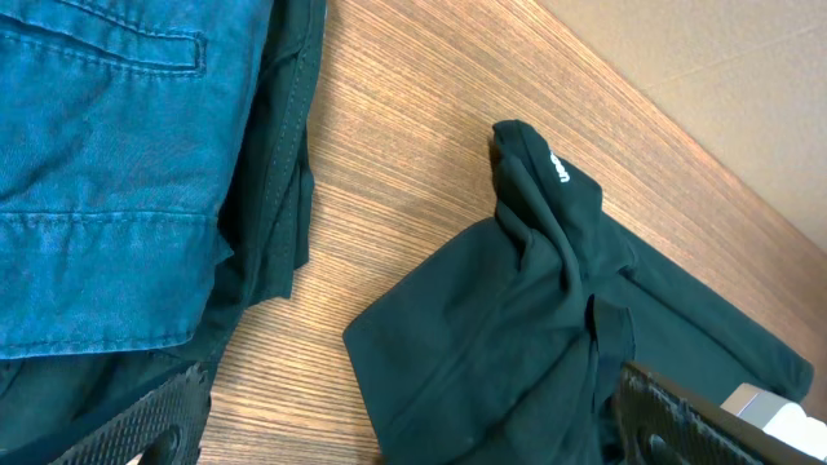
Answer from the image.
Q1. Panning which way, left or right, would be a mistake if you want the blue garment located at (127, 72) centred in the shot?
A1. right

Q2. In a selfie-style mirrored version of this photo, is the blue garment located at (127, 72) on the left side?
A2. no

